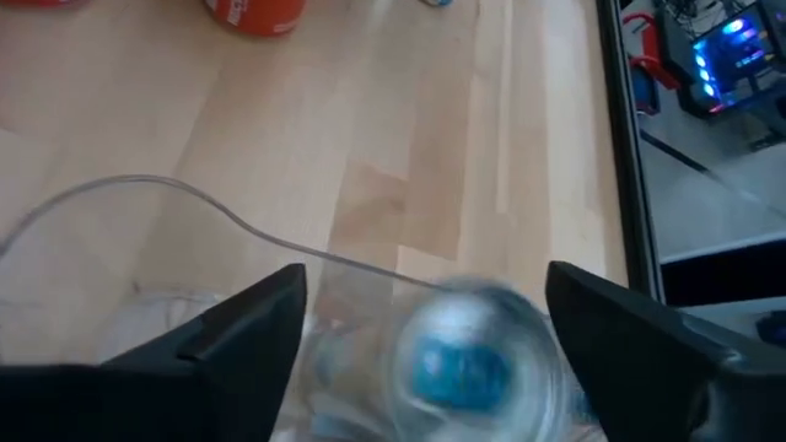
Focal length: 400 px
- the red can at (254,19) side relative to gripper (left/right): left
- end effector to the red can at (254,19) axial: 18.0cm
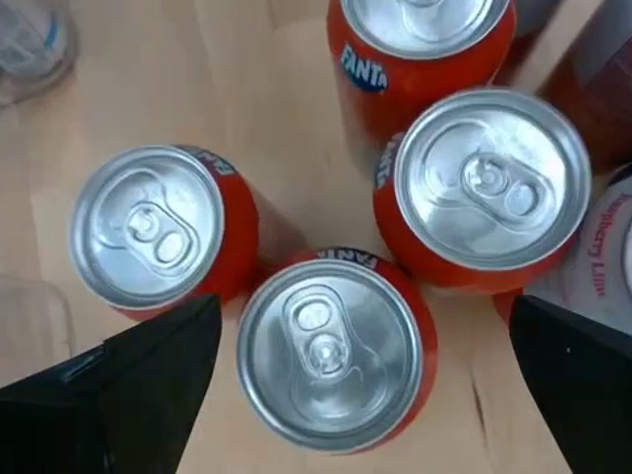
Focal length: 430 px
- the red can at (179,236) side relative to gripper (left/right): left
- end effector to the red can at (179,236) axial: 3.0cm
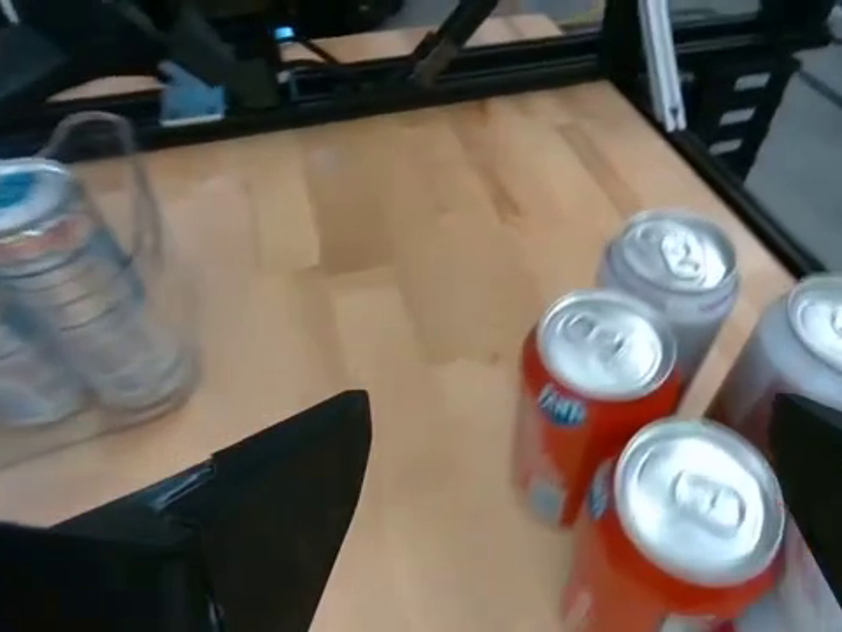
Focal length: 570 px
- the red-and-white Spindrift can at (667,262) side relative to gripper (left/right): right
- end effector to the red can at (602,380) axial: 9.6cm
